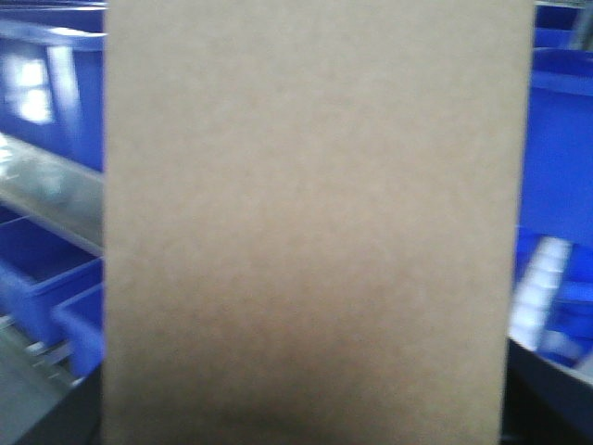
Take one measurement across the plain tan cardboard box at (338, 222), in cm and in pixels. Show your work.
Actual span: about 6.6 cm
Opposite edges: (105, 222), (514, 222)
Span in pixels = 514 - 105 = 409 px
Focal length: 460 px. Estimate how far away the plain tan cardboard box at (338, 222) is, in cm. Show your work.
Distance from the camera = focal length * actual span / span in pixels = 460 * 6.6 / 409 = 7.4 cm
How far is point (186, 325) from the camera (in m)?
0.075
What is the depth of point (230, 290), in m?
0.074
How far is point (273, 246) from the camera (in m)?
0.072
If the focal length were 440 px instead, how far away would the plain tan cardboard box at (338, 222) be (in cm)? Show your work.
Distance from the camera = focal length * actual span / span in pixels = 440 * 6.6 / 409 = 7.1 cm
